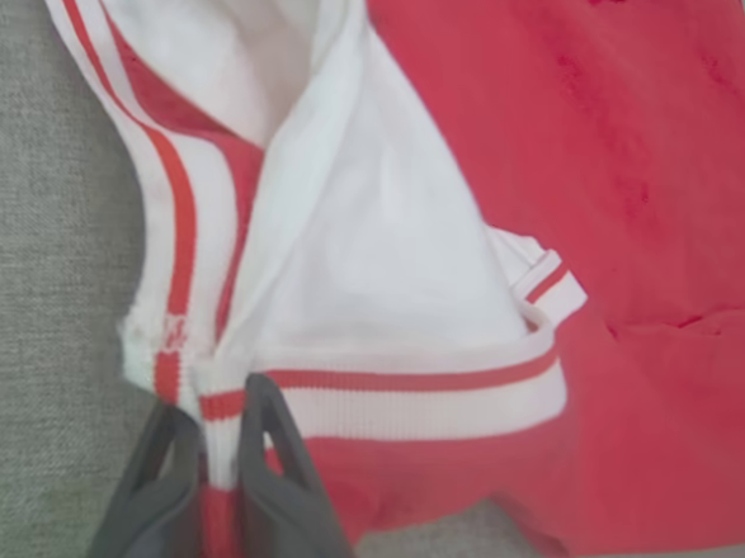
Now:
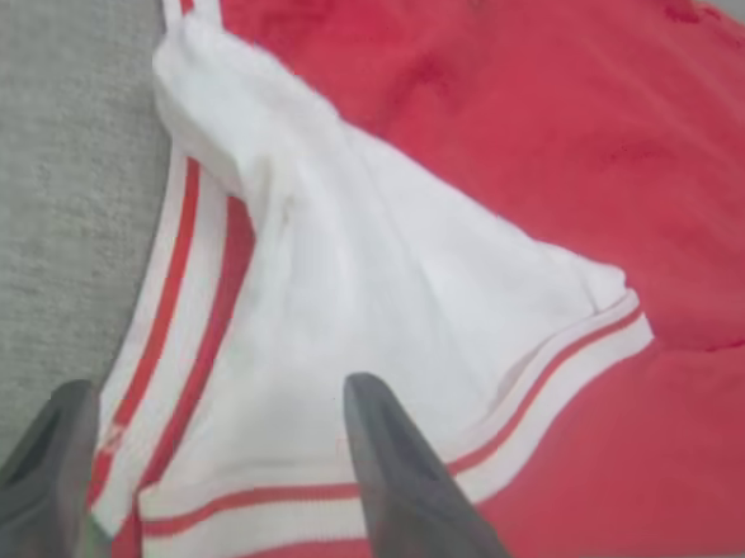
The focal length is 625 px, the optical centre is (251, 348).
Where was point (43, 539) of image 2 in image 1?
on the gripper
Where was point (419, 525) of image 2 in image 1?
on the gripper
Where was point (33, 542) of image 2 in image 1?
on the gripper
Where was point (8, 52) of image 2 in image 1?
out of view
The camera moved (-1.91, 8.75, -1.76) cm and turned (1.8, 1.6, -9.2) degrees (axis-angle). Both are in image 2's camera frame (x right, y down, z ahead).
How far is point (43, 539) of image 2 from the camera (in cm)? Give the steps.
Match in image 1: it moves with the camera, so can't triangulate
Depth ≈ 7.7 cm
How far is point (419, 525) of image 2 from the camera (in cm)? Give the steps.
Match in image 1: it moves with the camera, so can't triangulate
Depth ≈ 7.7 cm
